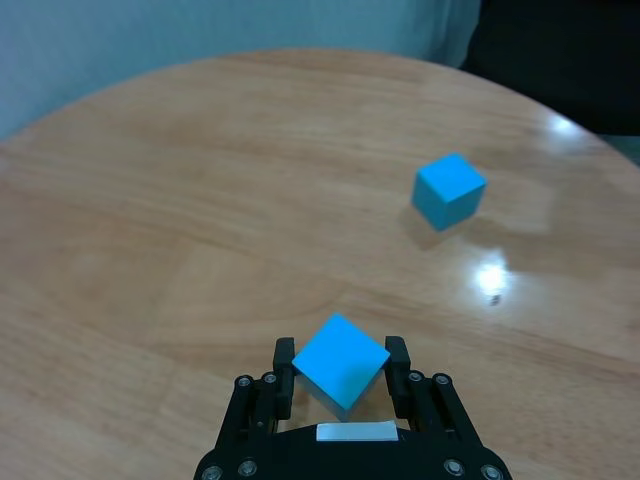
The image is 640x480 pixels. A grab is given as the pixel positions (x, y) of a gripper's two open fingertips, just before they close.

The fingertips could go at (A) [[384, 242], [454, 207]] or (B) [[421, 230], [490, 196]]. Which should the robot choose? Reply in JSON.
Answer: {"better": "B", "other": "finger_hits_object"}

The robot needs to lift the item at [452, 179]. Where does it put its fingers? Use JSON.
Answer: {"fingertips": [[407, 176], [478, 233]]}

